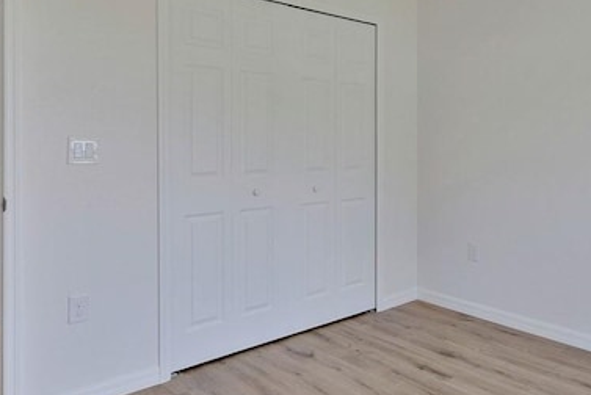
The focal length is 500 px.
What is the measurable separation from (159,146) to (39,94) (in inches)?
22.2

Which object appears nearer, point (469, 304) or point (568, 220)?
point (568, 220)

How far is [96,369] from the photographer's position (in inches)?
103

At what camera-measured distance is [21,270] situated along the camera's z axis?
2377 mm

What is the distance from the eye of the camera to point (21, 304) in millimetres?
2394

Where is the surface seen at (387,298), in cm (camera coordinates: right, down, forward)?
(71, 75, 376)

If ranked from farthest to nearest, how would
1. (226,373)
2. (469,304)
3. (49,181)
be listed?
(469,304), (226,373), (49,181)

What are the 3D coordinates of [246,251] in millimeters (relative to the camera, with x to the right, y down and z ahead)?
(-269, 307, 3074)

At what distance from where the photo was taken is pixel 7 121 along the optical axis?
2288mm

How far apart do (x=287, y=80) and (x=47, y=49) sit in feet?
4.27

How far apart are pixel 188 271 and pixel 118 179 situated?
0.64 m

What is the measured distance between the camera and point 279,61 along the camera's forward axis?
10.1ft

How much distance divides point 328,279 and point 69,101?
1.92 metres

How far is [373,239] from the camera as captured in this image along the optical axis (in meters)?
3.69

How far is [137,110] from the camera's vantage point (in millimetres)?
2586

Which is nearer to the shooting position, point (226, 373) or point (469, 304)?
point (226, 373)

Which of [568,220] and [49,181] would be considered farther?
[568,220]

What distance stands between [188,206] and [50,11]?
3.72 ft

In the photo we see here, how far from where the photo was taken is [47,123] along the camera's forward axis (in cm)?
239

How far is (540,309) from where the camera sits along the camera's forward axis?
309 centimetres

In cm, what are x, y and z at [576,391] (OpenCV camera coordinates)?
(140, 96, 241)

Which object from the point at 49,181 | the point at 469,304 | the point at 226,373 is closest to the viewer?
the point at 49,181

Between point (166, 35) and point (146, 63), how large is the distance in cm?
19
